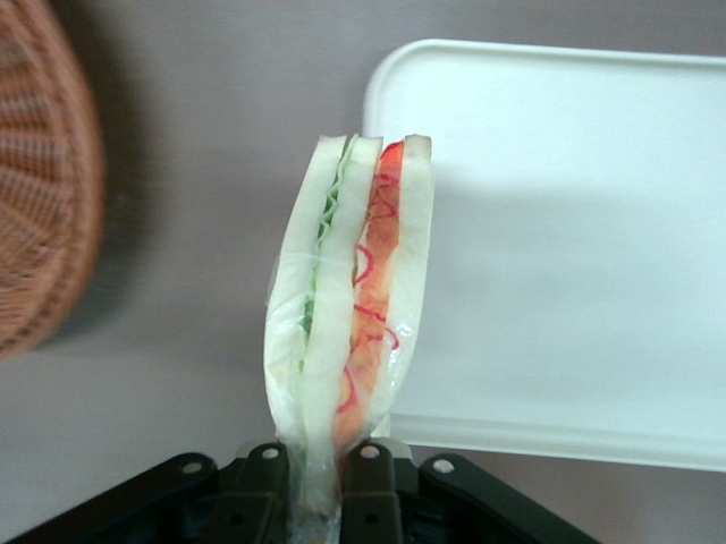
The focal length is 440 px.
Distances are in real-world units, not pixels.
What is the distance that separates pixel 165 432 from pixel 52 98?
252 mm

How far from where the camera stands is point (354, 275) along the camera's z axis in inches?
5.61

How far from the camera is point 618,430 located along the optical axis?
1.050 ft

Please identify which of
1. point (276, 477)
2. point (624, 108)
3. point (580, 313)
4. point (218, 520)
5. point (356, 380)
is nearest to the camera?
point (218, 520)

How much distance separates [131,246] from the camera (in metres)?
0.289

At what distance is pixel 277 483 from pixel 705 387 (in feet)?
1.063

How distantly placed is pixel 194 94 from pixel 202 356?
0.581ft

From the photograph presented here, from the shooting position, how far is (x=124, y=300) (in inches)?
11.99

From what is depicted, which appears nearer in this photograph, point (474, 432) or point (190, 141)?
point (190, 141)

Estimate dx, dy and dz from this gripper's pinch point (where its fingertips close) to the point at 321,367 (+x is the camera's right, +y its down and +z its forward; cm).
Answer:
(-0.1, -2.6, -3.2)

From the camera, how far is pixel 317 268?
0.145m

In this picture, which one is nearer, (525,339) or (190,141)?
(190,141)

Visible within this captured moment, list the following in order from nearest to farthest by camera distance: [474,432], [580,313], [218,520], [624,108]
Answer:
[218,520] < [624,108] < [580,313] < [474,432]

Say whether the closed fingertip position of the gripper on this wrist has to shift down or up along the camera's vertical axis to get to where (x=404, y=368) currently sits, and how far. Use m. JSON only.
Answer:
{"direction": "up", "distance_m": 0.025}

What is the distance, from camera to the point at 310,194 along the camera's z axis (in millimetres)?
162

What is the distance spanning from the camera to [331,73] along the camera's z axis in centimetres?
24.8

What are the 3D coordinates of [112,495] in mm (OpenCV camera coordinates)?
(-57, 49, 99)

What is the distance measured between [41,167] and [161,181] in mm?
68

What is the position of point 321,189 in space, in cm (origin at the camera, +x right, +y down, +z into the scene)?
(-1.7, -3.3, 16.3)

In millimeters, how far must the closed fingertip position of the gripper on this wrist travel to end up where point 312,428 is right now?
37

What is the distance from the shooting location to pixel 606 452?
0.326m

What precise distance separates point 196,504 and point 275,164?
0.669ft

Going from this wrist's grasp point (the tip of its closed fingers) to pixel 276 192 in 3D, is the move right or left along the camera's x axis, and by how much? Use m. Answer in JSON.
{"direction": "left", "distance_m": 0.044}

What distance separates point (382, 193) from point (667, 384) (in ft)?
0.890

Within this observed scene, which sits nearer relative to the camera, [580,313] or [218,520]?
[218,520]

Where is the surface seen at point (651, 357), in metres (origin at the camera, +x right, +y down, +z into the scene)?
(0.194, 0.054, 0.297)

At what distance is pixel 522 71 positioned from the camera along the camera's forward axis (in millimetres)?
240
